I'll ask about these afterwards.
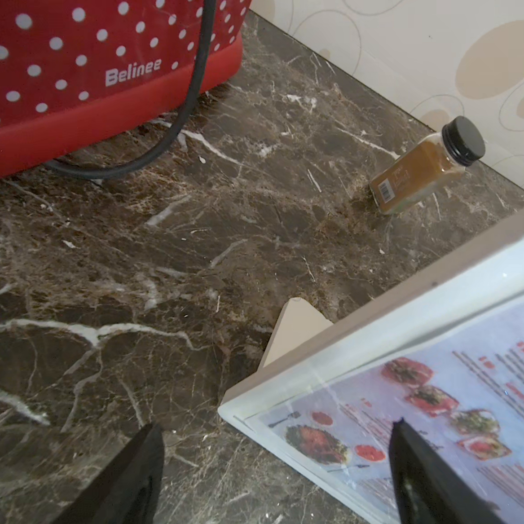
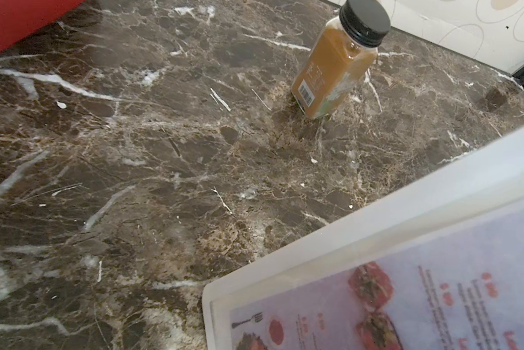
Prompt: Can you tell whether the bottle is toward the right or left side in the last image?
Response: Right

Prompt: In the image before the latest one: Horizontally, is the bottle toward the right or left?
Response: Right

